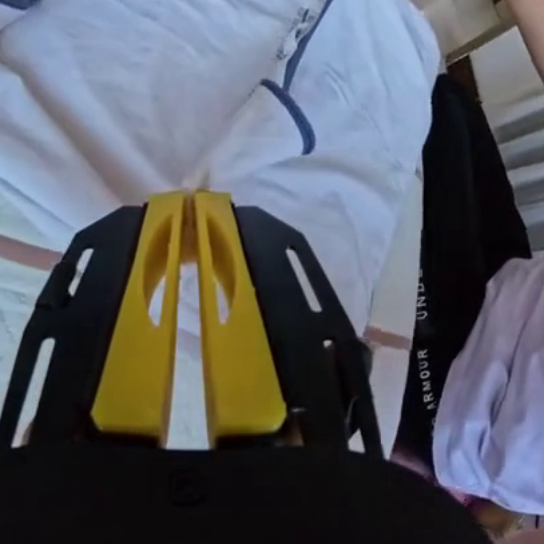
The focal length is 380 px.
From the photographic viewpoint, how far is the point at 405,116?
38.6 centimetres

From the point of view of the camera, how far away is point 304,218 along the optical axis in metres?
0.295

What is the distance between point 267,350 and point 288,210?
21.7 centimetres

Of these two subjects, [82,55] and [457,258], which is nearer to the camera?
[82,55]

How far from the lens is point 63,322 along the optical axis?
7.3 centimetres

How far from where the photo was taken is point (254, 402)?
0.071 m

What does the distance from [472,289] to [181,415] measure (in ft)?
1.473

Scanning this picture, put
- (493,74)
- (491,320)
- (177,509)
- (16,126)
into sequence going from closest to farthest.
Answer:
(177,509)
(16,126)
(491,320)
(493,74)

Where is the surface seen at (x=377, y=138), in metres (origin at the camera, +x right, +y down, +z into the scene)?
(0.109, -0.126, 0.356)

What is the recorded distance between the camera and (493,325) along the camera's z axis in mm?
499

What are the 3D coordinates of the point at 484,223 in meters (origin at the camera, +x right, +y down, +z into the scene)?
(0.337, -0.060, 0.557)

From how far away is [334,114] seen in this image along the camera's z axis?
0.324 m

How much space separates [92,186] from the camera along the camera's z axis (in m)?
0.209

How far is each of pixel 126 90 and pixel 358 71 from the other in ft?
0.792

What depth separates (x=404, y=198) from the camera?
0.378 m

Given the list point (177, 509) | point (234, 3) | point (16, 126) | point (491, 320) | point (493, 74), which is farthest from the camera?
point (493, 74)

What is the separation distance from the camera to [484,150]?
57.7cm

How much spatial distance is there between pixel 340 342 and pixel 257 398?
23mm

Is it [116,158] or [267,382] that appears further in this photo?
[116,158]

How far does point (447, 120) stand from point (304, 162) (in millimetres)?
385

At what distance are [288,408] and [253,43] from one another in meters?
0.304

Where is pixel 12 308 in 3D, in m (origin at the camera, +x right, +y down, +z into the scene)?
(-0.150, 0.027, 0.188)

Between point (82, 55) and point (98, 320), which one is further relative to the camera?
point (82, 55)
